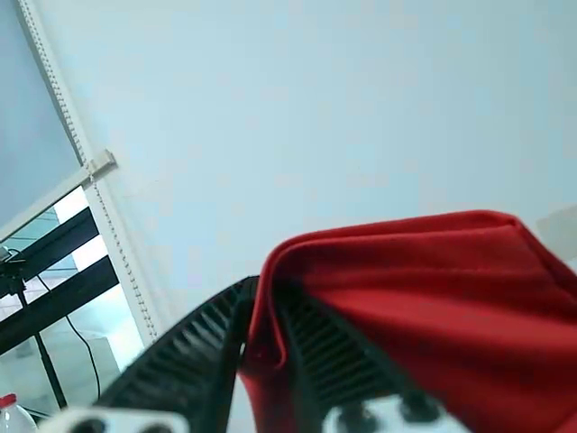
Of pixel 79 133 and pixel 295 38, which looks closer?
pixel 295 38

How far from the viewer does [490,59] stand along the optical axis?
0.387 m

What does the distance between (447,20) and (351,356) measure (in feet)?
1.366

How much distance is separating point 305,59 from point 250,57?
7.5 cm

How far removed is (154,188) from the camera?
21.12 inches

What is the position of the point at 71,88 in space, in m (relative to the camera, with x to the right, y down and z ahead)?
(-0.334, -0.199, 0.633)

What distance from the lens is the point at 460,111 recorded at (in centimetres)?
39.1

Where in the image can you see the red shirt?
[434, 290]

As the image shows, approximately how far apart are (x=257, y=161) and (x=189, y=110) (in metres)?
0.128

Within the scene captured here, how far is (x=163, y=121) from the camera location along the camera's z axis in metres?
0.546

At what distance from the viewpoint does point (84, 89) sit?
620mm

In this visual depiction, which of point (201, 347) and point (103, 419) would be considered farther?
point (201, 347)

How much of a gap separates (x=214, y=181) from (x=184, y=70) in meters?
0.164

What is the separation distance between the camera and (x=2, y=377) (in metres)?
1.117

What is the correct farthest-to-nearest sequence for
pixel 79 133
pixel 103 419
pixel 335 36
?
pixel 79 133 > pixel 335 36 > pixel 103 419

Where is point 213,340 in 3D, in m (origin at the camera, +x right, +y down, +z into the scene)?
(-0.018, 0.031, 0.101)

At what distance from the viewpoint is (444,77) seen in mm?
402

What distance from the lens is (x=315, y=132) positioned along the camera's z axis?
451 mm
